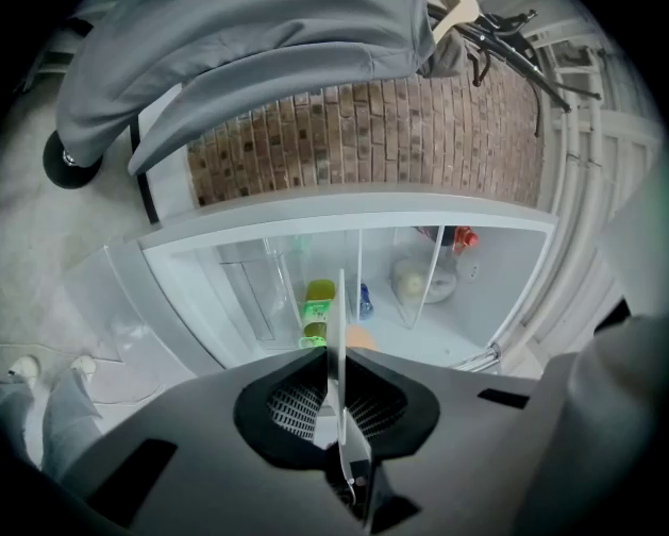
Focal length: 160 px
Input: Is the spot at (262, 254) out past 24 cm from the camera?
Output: Yep
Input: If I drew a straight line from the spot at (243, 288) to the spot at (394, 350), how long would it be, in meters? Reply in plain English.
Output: Going straight from the spot at (243, 288) to the spot at (394, 350) covers 0.476 m.
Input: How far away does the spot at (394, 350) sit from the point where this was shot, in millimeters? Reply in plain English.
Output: The distance between the lens and the spot at (394, 350) is 466 mm.
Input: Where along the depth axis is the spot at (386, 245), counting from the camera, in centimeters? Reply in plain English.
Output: Measured from the camera, the spot at (386, 245) is 66.1 cm away.
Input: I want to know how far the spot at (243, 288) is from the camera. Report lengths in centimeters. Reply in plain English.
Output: The camera is separated from the spot at (243, 288) by 35.0 cm.
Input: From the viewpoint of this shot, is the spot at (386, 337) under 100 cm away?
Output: Yep
